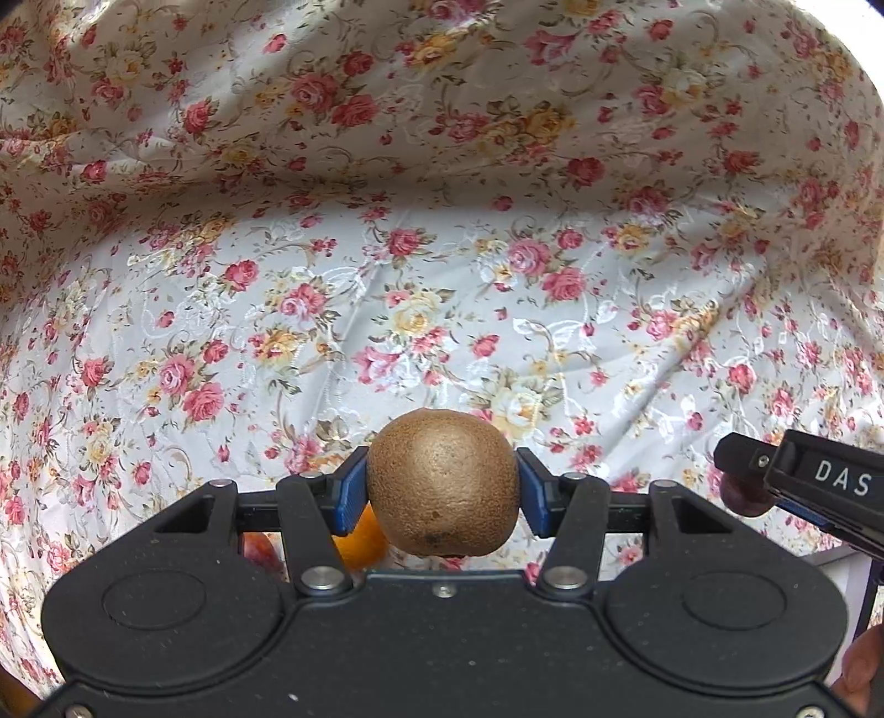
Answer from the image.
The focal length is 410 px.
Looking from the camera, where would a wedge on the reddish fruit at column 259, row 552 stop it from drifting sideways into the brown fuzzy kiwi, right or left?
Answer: Right
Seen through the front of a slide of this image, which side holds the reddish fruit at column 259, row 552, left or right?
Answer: Left
